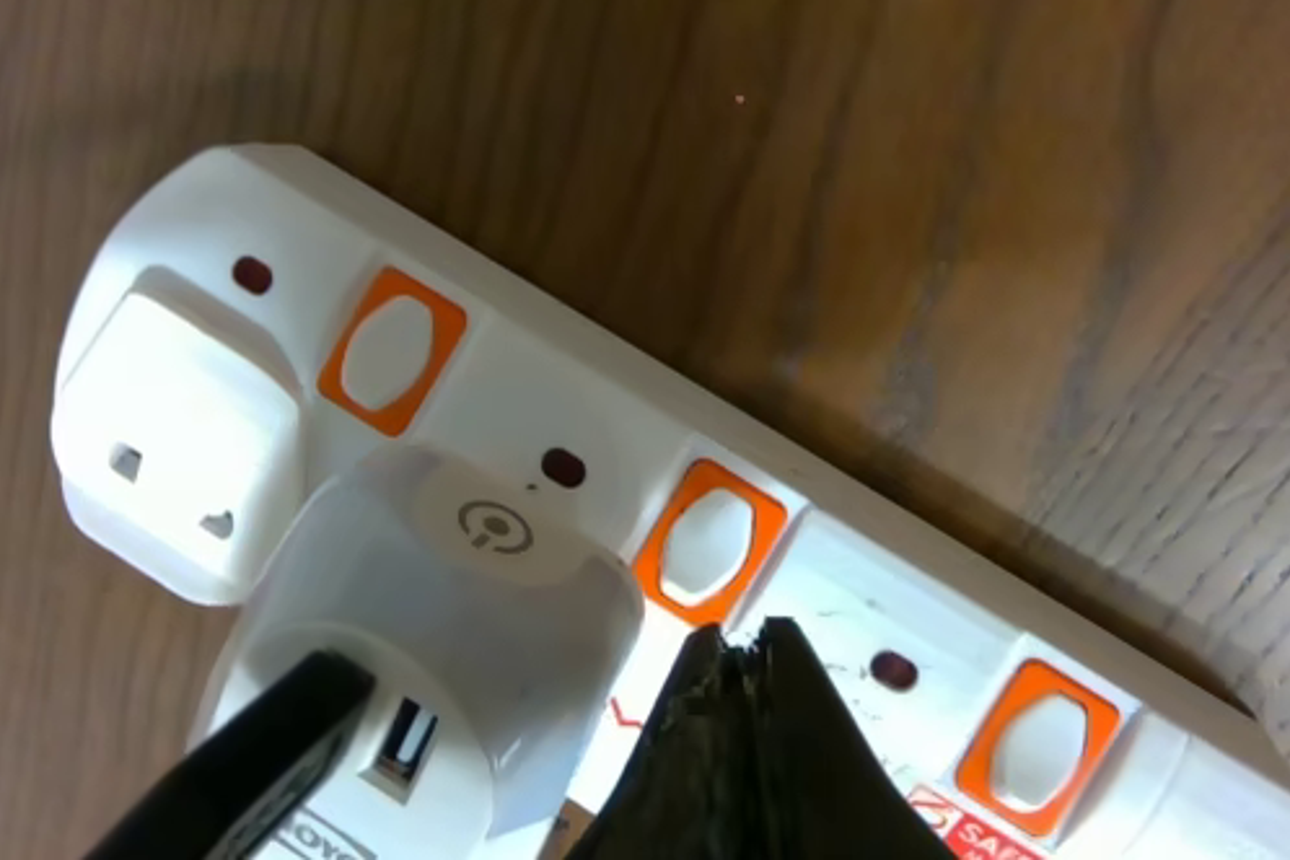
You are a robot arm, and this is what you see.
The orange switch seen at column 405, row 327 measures 1.5 centimeters across.
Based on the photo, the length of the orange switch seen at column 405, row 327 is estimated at 2.1 centimeters.
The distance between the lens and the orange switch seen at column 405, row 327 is 12.4 centimeters.
